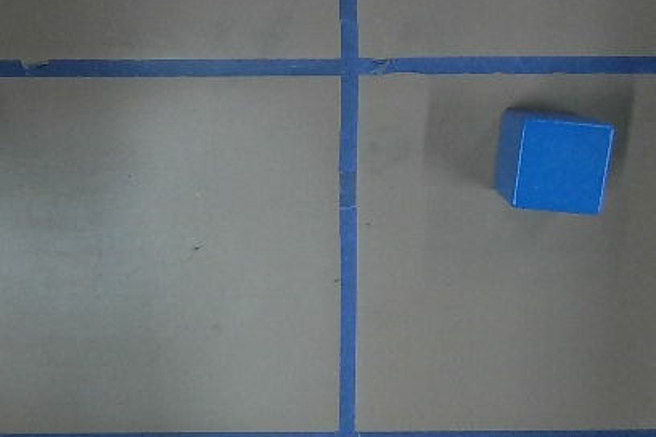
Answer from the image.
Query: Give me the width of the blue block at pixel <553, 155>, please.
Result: Approx. 62 mm.
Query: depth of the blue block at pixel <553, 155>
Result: Approx. 399 mm.
